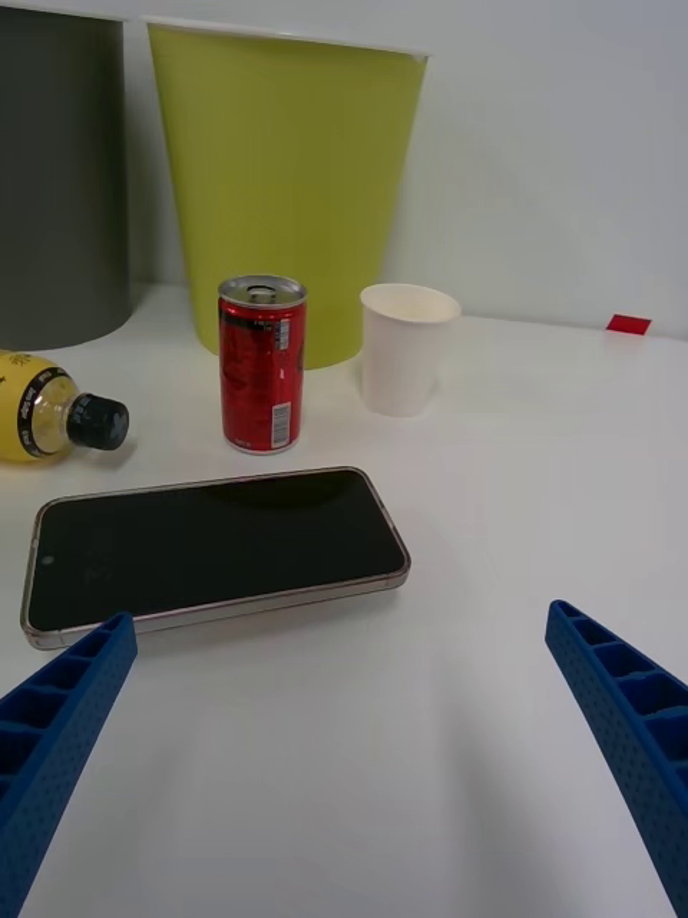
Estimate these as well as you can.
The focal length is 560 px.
breadth of the slim red can: 5.0 cm
viewer distance to the gray bin seen at (58, 172): 39.2 cm
the slim red can estimated length: 11.2 cm
the black phone seen at (211, 545)–the light green bin seen at (287, 185) distance: 25.8 cm
